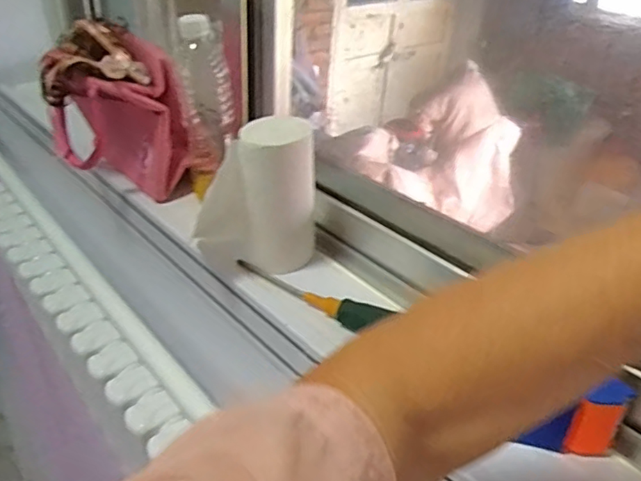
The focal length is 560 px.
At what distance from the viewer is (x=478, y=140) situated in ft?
6.21

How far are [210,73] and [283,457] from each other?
1.656 feet

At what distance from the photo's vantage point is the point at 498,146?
1902mm

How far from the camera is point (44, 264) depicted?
100.7 centimetres

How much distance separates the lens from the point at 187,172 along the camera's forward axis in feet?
2.38

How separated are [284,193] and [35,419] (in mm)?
1307

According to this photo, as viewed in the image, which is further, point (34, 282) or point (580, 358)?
point (34, 282)

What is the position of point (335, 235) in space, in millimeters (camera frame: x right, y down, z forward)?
(17, -5, 642)

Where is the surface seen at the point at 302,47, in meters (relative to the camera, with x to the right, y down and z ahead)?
(-0.074, -0.776, 2.241)

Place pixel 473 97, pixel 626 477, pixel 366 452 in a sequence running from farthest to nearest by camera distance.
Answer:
1. pixel 473 97
2. pixel 626 477
3. pixel 366 452

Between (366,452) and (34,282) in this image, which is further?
(34,282)

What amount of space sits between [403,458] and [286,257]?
0.39 m

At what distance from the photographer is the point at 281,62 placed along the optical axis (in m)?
0.69

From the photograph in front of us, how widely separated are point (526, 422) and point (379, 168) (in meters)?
1.40

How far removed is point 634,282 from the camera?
0.24 metres

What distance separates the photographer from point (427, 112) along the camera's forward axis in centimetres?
187.3

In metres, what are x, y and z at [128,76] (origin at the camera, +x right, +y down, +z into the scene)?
(-0.231, -0.196, 0.669)

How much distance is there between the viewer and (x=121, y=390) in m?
0.77

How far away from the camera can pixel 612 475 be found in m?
0.41

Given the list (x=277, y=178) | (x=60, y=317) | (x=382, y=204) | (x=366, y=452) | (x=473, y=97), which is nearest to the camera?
(x=366, y=452)

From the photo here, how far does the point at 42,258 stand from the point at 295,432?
923 mm

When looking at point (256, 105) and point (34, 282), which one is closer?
point (256, 105)

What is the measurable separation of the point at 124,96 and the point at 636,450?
63.0 centimetres
